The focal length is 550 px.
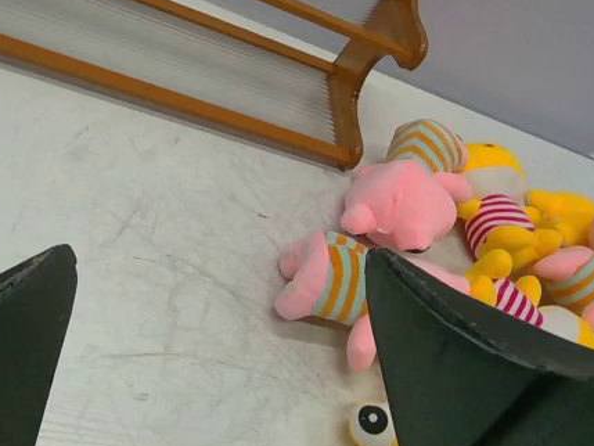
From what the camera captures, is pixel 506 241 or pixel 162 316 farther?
pixel 506 241

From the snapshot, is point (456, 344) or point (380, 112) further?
point (380, 112)

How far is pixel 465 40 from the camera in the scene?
34.30 inches

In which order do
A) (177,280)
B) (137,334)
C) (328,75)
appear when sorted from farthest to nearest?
1. (328,75)
2. (177,280)
3. (137,334)

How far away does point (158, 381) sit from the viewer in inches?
16.80

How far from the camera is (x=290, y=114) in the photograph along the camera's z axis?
69.2 cm

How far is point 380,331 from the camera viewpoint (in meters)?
0.139

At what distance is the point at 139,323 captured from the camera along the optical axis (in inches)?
17.46

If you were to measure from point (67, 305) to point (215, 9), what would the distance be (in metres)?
0.685

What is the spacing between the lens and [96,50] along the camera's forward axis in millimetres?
585

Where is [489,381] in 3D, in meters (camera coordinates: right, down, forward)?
(0.026, 0.022, 0.079)

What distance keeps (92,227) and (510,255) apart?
1.568 ft

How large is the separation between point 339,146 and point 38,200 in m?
0.357

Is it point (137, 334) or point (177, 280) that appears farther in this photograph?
point (177, 280)

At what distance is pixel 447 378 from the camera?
3.72 inches

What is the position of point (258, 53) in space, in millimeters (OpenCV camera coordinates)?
(-52, -227, 716)

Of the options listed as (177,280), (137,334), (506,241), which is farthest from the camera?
(506,241)

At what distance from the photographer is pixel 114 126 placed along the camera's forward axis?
1.780ft

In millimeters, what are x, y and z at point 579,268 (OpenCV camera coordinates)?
(316, 50, 648)

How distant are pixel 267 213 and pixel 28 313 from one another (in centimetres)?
47.2

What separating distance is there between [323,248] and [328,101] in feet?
1.057

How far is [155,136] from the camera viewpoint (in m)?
0.563
